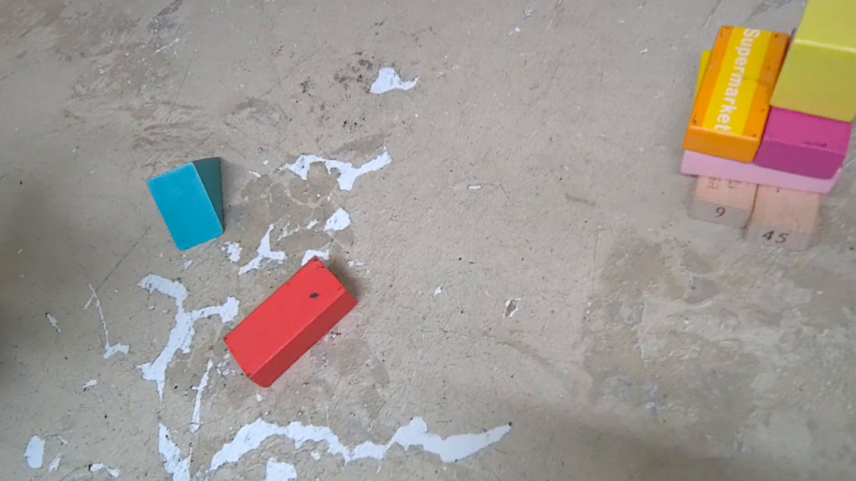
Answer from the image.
A tray lid slides in from the camera's right side. Which is hidden first: the yellow cube at column 843, row 41 or the red block at column 295, row 316?
A) the yellow cube
B) the red block
A) the yellow cube
Is this statement true or false: the yellow cube at column 843, row 41 is not to the right of the red block at column 295, row 316?
A) false
B) true
A) false
Imagine wiping the image blank with a sideways stroke beginning at the left border. Does the teal block at column 187, row 189 vanish ahead of the centre point?
A) no
B) yes
B) yes
To touch the yellow cube at column 843, row 41, would the camera have to travel farther than the teal block at column 187, row 189 is from it?
A) yes
B) no
B) no
Which wording, closer to or farther from, turns 'the teal block at column 187, row 189 is ___ the lens than the yellow cube at column 843, row 41' into a correct statement?
A) closer to
B) farther from
B) farther from
